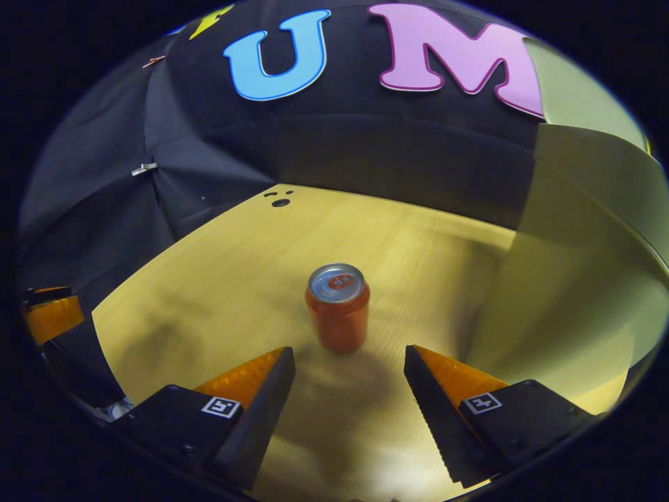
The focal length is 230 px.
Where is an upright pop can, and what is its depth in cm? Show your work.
Position in the image: (339, 307)
Edges: (309, 309), (368, 309)
Size in the image = 368 - 309 = 59 px
Actual size ≈ 5.2 cm
Depth = focal length * actual size / size in the image = 230 * 5.2 / 59 = 20.3 cm
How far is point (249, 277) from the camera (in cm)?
37.8
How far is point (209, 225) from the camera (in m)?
0.56
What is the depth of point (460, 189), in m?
0.43
